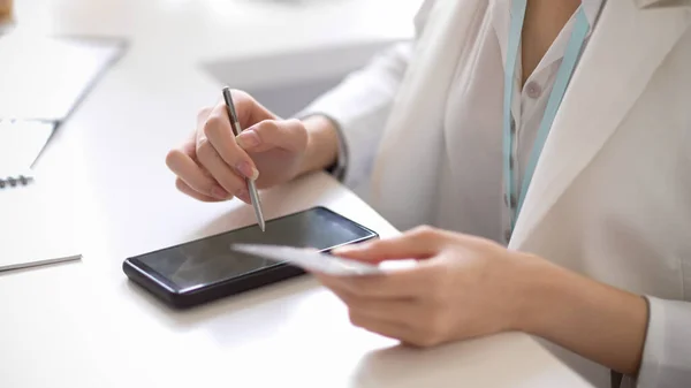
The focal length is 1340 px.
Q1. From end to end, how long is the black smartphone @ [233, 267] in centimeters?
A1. Approximately 15 centimetres.

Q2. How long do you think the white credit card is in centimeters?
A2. Approximately 8 centimetres.

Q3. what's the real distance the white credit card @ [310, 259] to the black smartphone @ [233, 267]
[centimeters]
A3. Approximately 13 centimetres.

